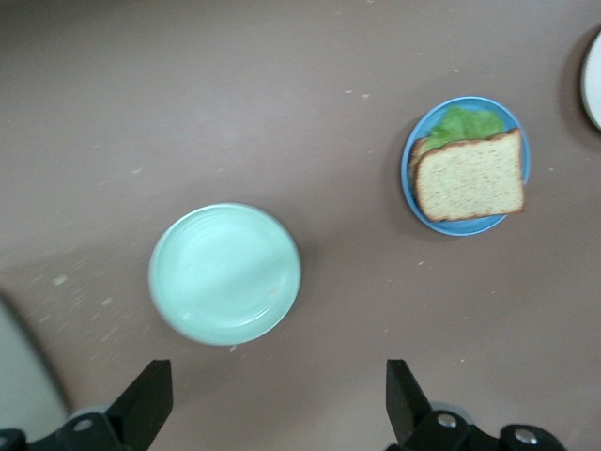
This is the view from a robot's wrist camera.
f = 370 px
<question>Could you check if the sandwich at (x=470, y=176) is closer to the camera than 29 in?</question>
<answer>Yes</answer>
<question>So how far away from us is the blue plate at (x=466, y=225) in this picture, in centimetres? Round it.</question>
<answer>55 cm</answer>
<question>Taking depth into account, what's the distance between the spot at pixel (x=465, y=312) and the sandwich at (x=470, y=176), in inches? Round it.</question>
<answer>9 in</answer>
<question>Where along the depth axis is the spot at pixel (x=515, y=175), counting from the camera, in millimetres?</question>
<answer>493 mm</answer>
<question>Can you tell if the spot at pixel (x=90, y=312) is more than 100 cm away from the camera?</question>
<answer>No</answer>
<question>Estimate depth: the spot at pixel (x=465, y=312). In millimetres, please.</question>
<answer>588 mm</answer>
